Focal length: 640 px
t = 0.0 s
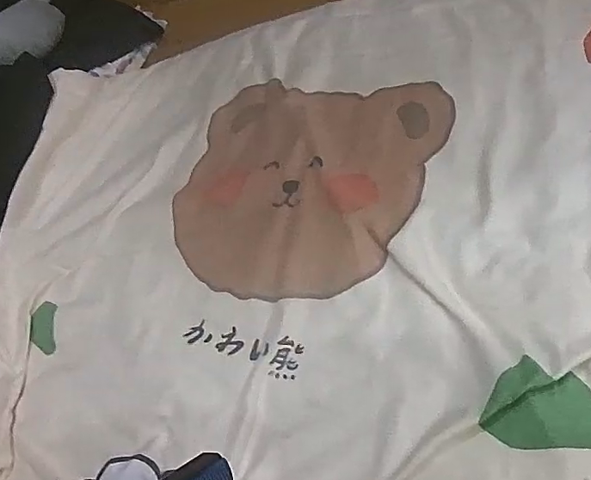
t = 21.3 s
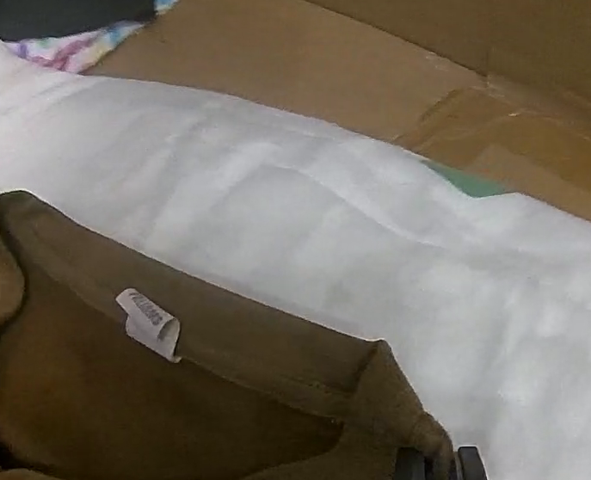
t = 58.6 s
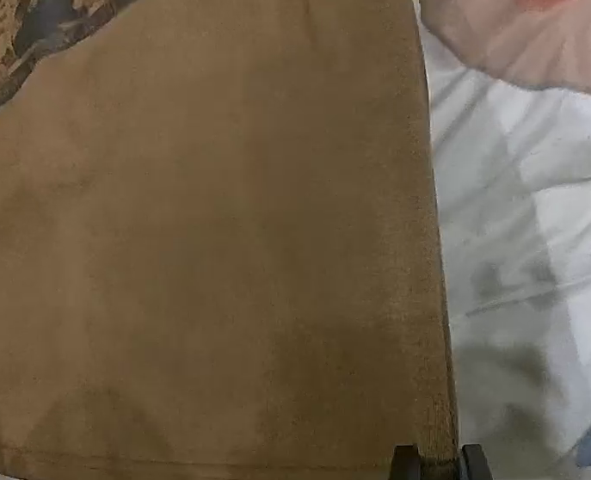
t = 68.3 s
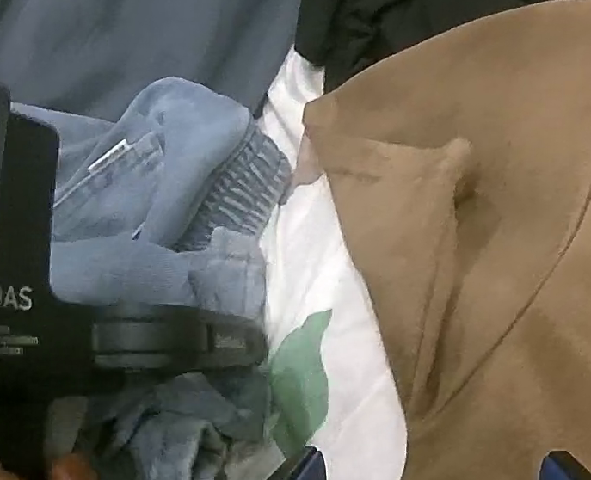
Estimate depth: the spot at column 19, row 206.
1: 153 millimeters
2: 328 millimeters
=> 1
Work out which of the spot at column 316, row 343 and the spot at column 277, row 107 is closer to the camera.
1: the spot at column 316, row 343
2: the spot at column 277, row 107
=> 1
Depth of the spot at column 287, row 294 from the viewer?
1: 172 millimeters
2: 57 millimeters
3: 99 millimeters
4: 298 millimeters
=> 4
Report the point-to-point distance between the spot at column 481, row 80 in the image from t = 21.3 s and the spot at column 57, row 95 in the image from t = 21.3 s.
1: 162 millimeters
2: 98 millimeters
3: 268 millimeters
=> 3
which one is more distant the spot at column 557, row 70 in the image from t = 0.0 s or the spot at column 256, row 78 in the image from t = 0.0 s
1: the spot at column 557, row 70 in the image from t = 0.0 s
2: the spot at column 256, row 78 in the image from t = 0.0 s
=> 2
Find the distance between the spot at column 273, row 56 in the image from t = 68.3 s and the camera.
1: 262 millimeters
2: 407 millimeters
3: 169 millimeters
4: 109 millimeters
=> 2
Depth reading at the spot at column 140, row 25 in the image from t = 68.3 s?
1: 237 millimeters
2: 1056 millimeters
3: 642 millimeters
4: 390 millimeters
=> 4
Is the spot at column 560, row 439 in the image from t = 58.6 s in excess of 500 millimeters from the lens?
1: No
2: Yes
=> 1
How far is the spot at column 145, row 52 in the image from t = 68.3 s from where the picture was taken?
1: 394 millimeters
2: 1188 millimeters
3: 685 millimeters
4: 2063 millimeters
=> 1
